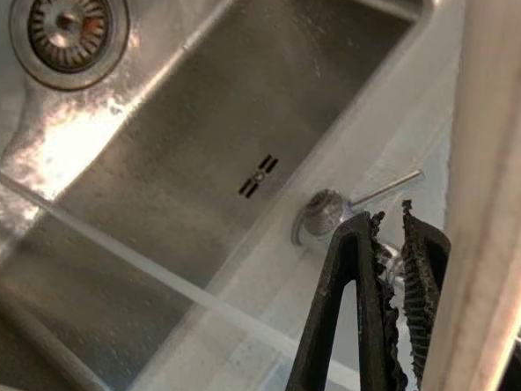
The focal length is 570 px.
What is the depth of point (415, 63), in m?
0.618
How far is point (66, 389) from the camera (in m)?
0.453
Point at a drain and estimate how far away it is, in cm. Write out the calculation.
Location: (67, 7)
Edges: (10, 23), (128, 23)
Size in pixels = 128 - 10 = 118 px
Real size ~ 11.0 cm
Depth = focal length * real size / size in pixels = 570 * 11.0 / 118 = 53.1 cm
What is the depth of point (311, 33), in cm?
61.2
